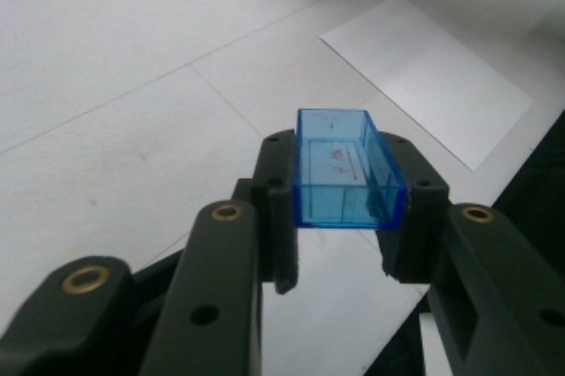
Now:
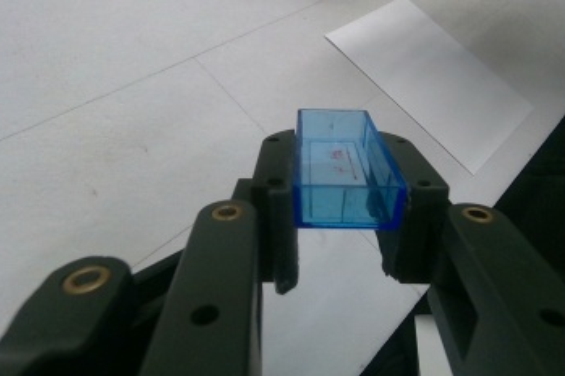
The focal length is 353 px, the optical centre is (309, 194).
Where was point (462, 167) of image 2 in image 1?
[461, 164]
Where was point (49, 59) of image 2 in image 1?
[46, 71]
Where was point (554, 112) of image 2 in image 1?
[555, 105]
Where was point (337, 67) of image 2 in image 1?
[333, 68]
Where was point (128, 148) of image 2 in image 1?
[126, 156]
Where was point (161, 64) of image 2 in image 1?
[156, 72]
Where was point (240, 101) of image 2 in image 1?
[236, 106]
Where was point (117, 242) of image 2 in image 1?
[117, 250]
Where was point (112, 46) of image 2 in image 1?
[108, 56]
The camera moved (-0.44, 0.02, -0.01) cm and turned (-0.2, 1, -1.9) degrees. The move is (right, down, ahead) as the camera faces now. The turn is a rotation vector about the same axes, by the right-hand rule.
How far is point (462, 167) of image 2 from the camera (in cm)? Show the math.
Match in image 1: (461, 164)
Lens distortion: small
With the camera's turn undone = (461, 164) rotated by (0.2, -1, 1.9) degrees = (455, 168)
Parallax in x = 455 - 462 = -7 px, too small to triangulate
Depth by eye: about 23.9 cm
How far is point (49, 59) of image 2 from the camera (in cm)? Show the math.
Match in image 1: (46, 71)
Lens distortion: small
With the camera's turn undone = (46, 71) rotated by (0.2, -1, 1.9) degrees = (40, 59)
Parallax in x = 40 - 49 = -9 px, too small to triangulate
Depth by eye: about 19.8 cm
